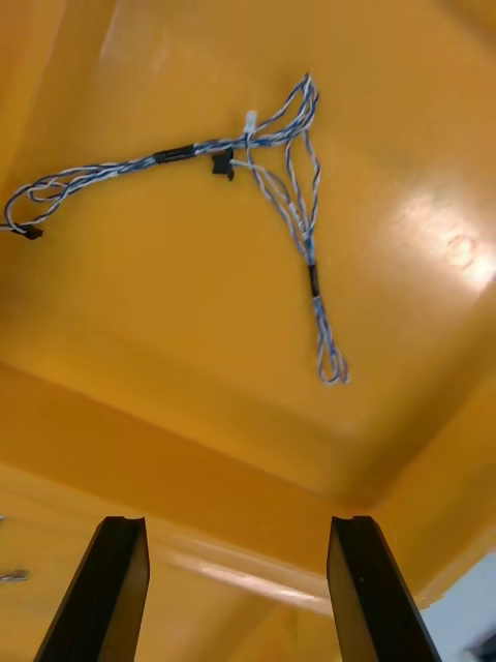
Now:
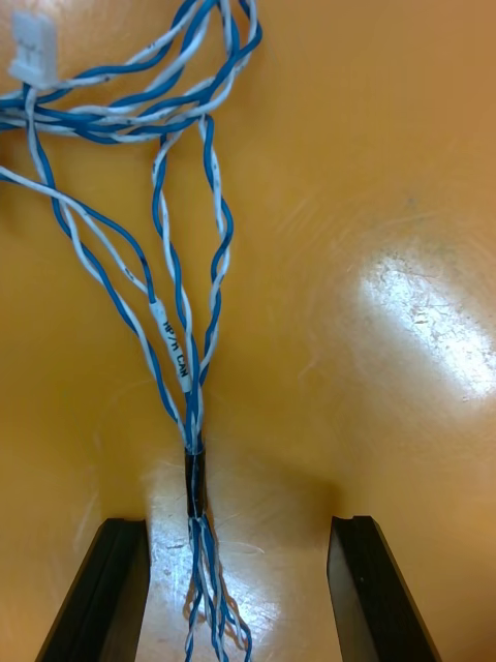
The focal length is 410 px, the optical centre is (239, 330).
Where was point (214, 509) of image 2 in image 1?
[323, 293]
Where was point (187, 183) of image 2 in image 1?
[298, 154]
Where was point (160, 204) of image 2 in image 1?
[289, 164]
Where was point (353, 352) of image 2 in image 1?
[372, 211]
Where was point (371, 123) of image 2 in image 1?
[364, 116]
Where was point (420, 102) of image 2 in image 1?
[382, 104]
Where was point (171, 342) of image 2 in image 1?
[298, 218]
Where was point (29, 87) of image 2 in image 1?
[248, 133]
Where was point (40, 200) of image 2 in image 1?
[248, 171]
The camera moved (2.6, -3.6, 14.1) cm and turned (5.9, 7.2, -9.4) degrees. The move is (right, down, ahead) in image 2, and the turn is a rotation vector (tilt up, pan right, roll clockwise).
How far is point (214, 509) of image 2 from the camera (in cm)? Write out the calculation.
In image 1: (323, 293)
Lens distortion: small
Corrected for the turn = (323, 293) rotated by (-5.9, -7.2, 9.4) degrees = (272, 345)
Parallax in y = 345 − 509 = -164 px
Pixels from centre = 345 − 330 = 15 px
Depth = (focal length × move down − pixels from centre × move ahead) ÷ parallax = (410 × (-3.6) − 15 × 14.1) ÷ (-164) = (-1476 − 211.5) ÷ (-164) = -1687.5 ÷ (-164) = 10.3 cm
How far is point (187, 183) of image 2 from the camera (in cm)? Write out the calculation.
In image 1: (298, 154)
Lens distortion: small
Corrected for the turn = (298, 154) rotated by (-5.9, -7.2, 9.4) degrees = (268, 211)
Parallax in x = 268 − 187 = 81 px
Pixels from centre = 268 − 239 = 29 px
Depth = (focal length × move right − pixels from centre × move ahead) ÷ parallax = (410 × 2.6 − 29 × 14.1) ÷ 81 = (1066 − 408.9) ÷ 81 = 657.1 ÷ 81 = 8.1 cm
